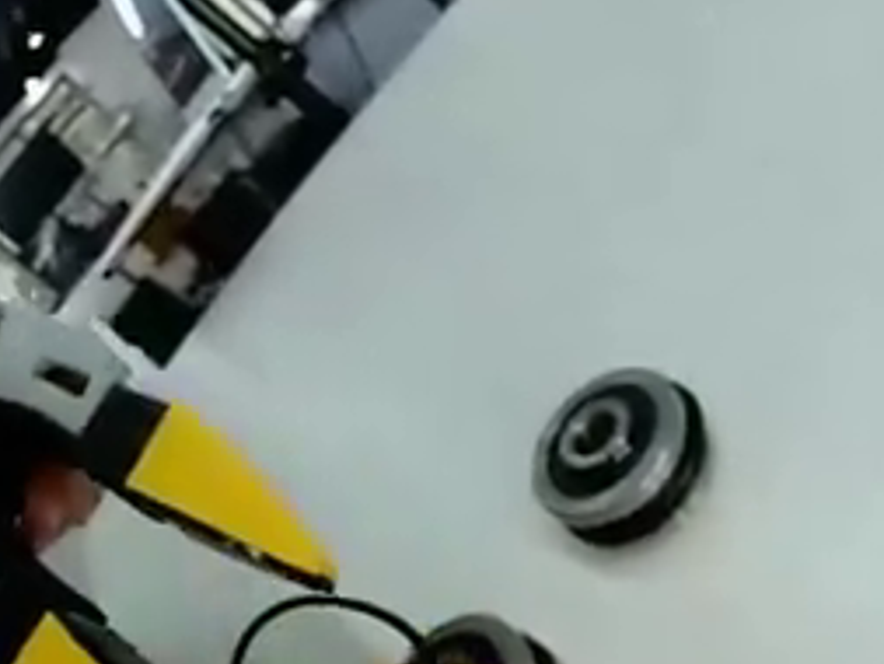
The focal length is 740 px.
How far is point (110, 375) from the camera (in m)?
0.156
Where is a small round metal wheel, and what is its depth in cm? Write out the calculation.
Pixel: (620, 452)
Opposite edges: (572, 529), (671, 381)
Span in the image = sqrt((671 - 572)^2 + (529 - 381)^2) = 178 px
True span ≈ 4.1 cm
Distance from the camera = focal length * true span / span in the image = 740 * 4.1 / 178 = 17.0 cm
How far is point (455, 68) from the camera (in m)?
0.586
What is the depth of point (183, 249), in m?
4.023
